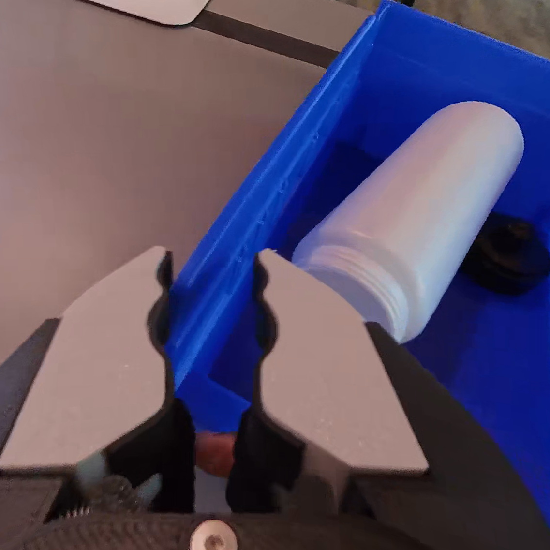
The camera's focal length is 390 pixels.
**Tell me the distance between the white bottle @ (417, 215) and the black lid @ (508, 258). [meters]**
Best guess: 0.116 meters.

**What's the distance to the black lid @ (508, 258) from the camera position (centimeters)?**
The camera is 28.9 centimeters from the black lid @ (508, 258).

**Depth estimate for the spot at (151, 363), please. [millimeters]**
I'd estimate 79 millimeters.

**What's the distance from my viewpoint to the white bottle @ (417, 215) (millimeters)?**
Approximately 209 millimeters.

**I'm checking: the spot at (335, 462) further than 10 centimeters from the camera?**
No.

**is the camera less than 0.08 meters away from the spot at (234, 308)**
No.

